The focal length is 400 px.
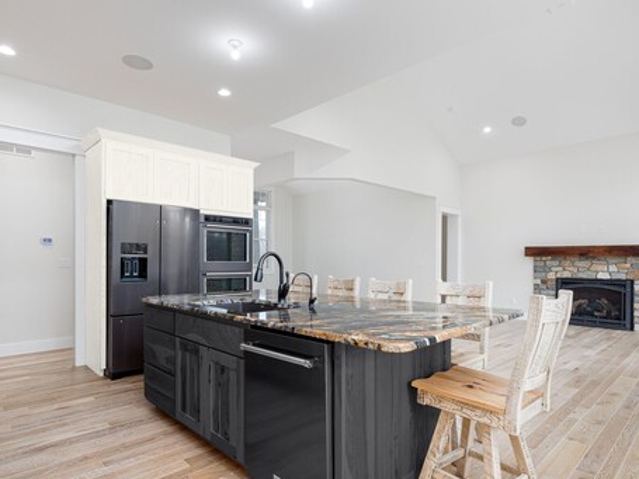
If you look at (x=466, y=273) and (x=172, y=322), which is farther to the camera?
(x=466, y=273)

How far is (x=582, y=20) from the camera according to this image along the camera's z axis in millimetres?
5064

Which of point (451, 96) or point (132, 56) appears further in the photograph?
point (451, 96)

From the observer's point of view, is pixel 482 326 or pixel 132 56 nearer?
pixel 482 326

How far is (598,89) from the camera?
598 cm

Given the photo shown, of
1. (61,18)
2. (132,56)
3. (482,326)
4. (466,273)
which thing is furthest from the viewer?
(466,273)

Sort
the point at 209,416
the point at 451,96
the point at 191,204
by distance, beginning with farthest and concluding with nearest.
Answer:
the point at 451,96
the point at 191,204
the point at 209,416

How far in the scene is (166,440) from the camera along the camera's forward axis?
2474 mm

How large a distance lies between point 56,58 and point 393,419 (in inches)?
149

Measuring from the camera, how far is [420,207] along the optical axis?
7797 millimetres

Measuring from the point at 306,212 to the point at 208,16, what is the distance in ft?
22.4

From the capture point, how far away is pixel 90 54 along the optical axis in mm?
3321

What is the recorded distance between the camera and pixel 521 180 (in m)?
7.67

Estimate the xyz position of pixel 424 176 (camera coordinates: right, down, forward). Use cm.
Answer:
(191, -113, 736)

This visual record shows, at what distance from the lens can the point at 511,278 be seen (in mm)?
7642

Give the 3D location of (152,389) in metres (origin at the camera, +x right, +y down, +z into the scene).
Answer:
(-1.21, 1.09, 2.83)

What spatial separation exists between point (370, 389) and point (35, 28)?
339 cm

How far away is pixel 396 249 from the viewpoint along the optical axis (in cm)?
804

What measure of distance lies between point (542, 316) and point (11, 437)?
3.12 meters

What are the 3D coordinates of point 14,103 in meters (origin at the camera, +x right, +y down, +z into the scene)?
(-2.82, -1.25, 3.78)

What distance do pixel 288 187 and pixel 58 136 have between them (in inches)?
212

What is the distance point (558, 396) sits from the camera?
3335mm

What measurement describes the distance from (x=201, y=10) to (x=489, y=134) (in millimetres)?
6029
